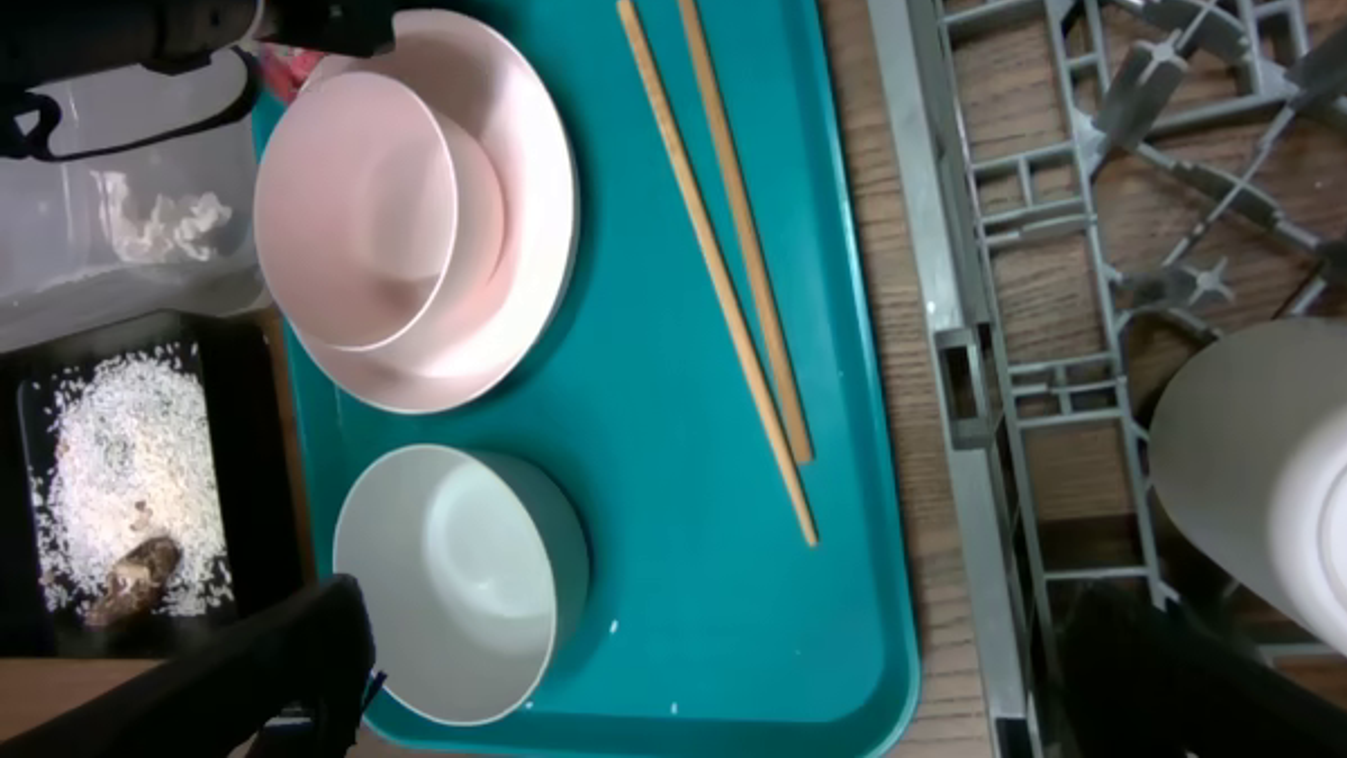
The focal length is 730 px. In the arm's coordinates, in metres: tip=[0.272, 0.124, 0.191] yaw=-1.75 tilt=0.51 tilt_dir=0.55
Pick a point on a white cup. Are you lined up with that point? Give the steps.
White cup: pixel (1316, 520)
Going straight down, the gripper lands at: (894, 419)
Offset right in the image ≈ 0.088 m
Offset up in the image ≈ 0.004 m
Image right, in the arm's axes = (cos(yaw), sin(yaw)) = (cos(-1.75), sin(-1.75)) = (-0.178, -0.984)
Image up, in the arm's axes = (-sin(yaw), cos(yaw)) = (0.984, -0.178)
Move = offset right × image right + offset up × image up = 0.088 × (-0.178, -0.984) + 0.004 × (0.984, -0.178) = (-0.012, -0.087) m
Goal = tip + move = (0.272, 0.124) + (-0.012, -0.087) = (0.260, 0.037) m
Length of the move = √((-0.012)² + (-0.087)²) = 0.088 m
Lined up (within 0.02 m)? 0.088 ≥ 0.02, so no
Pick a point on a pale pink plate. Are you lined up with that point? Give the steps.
Pale pink plate: pixel (534, 201)
Going straight down, the gripper lands at: (894, 419)
Offset right in the image ≈ -0.154 m
Offset up in the image ≈ 0.087 m
Image right, in the arm's axes = (cos(yaw), sin(yaw)) = (cos(-1.75), sin(-1.75)) = (-0.178, -0.984)
Image up, in the arm's axes = (-sin(yaw), cos(yaw)) = (0.984, -0.178)
Move = offset right × image right + offset up × image up = -0.154 × (-0.178, -0.984) + 0.087 × (0.984, -0.178) = (0.113, 0.136) m
Goal = tip + move = (0.272, 0.124) + (0.113, 0.136) = (0.385, 0.260) m
Length of the move = √(0.113² + 0.136²) = 0.177 m
Lined up (within 0.02 m)? 0.177 ≥ 0.02, so no
